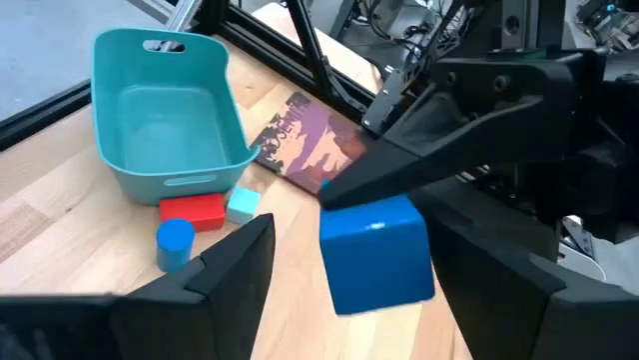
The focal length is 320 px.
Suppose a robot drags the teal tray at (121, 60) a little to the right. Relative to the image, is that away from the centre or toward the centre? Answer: Toward the centre.
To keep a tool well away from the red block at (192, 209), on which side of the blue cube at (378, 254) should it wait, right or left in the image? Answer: Right.
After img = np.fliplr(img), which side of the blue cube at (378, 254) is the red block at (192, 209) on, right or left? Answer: Right.
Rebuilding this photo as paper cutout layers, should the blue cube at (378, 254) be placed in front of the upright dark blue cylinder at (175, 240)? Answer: Yes.
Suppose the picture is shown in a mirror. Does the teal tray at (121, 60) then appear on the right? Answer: Yes.
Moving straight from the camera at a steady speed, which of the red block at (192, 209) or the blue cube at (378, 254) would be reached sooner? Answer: The blue cube.
